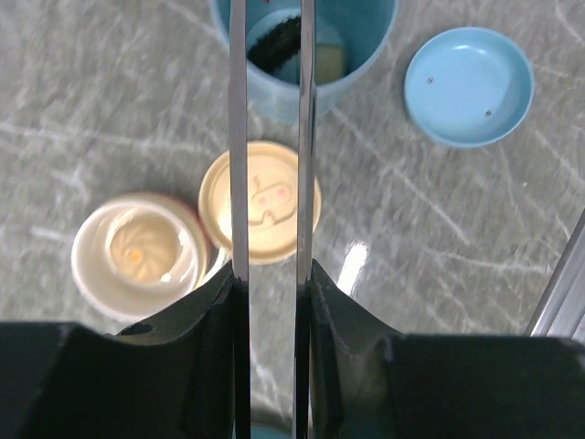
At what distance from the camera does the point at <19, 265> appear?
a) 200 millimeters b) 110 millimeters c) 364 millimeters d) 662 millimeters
c
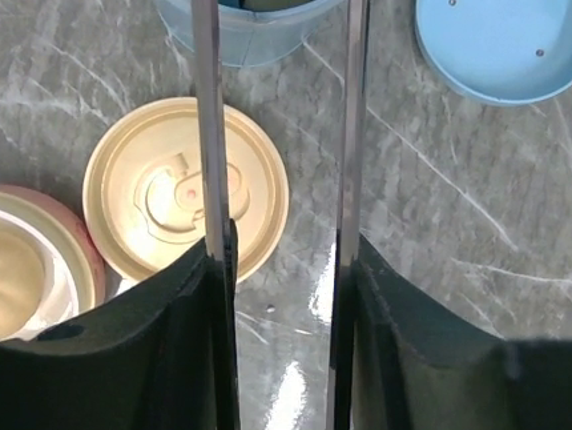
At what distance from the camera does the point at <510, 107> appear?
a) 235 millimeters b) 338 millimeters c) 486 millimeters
b
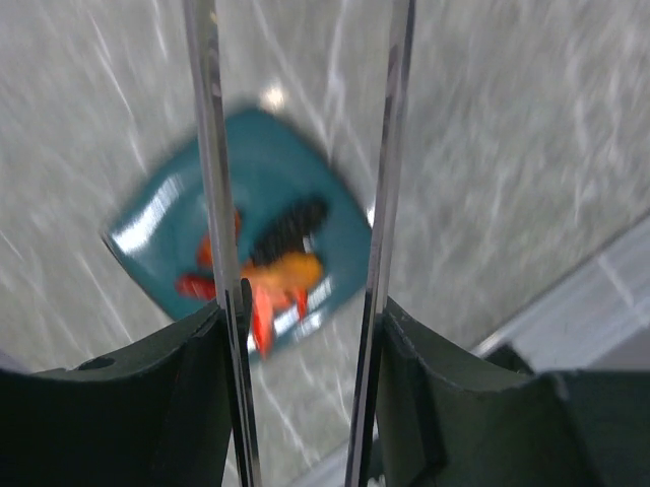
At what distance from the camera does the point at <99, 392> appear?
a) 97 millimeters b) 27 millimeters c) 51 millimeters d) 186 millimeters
c
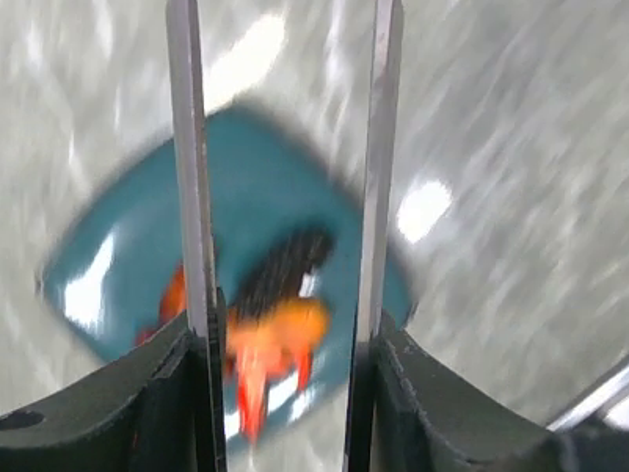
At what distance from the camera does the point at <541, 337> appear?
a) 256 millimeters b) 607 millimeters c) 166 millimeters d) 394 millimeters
d
